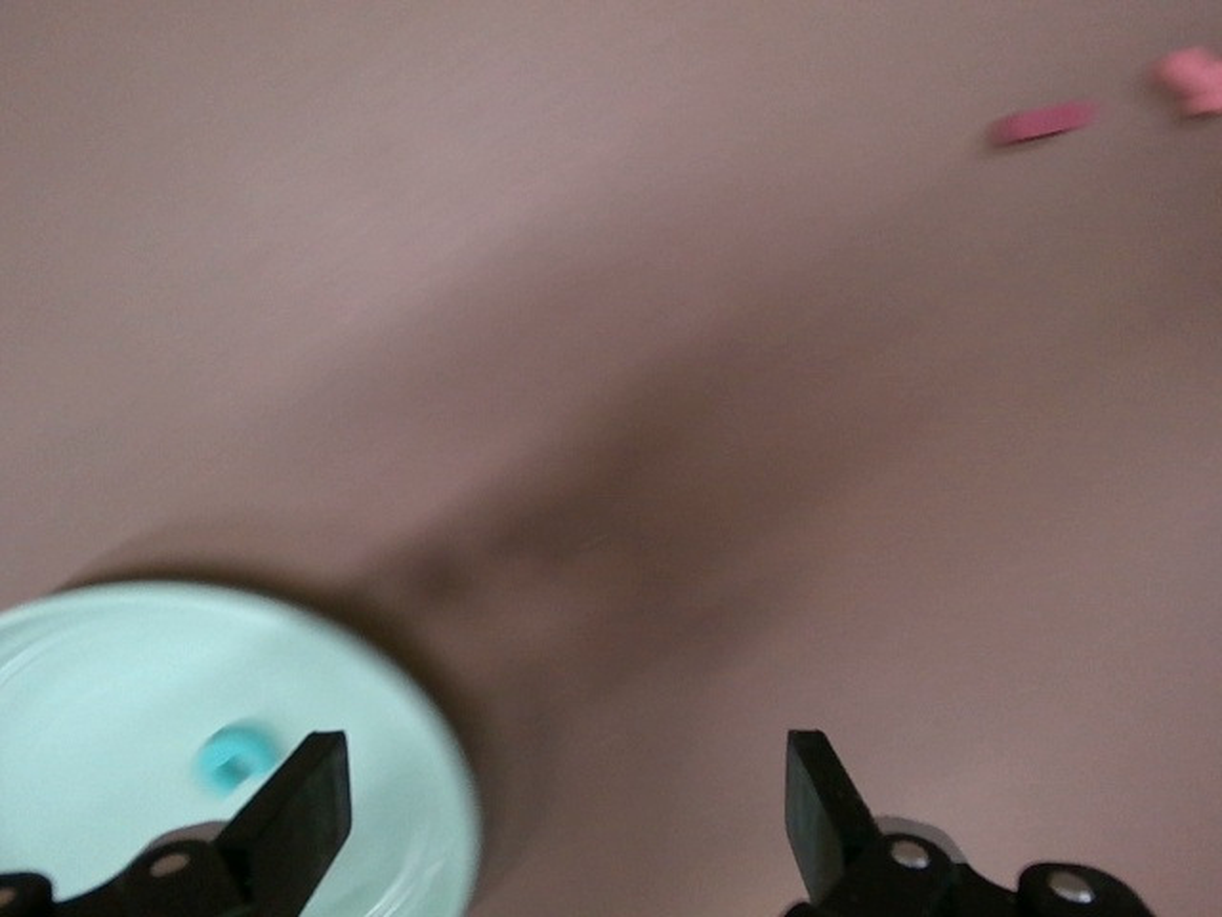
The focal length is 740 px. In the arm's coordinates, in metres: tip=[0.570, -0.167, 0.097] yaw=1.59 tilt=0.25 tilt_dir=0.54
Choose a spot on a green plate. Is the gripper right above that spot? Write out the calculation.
Green plate: pixel (94, 698)
Spot straight below the gripper: (550, 556)
Offset right in the image ≈ -0.155 m
Offset up in the image ≈ -0.036 m
Image right, in the arm's axes = (cos(yaw), sin(yaw)) = (cos(1.59), sin(1.59)) = (-0.019, 1.000)
Image up, in the arm's axes = (-sin(yaw), cos(yaw)) = (-1.000, -0.019)
Move = offset right × image right + offset up × image up = -0.155 × (-0.019, 1.000) + (-0.036) × (-1.000, -0.019) = (0.039, -0.154) m
New position = tip + move = (0.570, -0.167) + (0.039, -0.154) = (0.609, -0.321) m
Length of the move = √(0.039² + (-0.154)²) = 0.159 m
Lined up (within 0.02 m)? 0.159 ≥ 0.02, so no
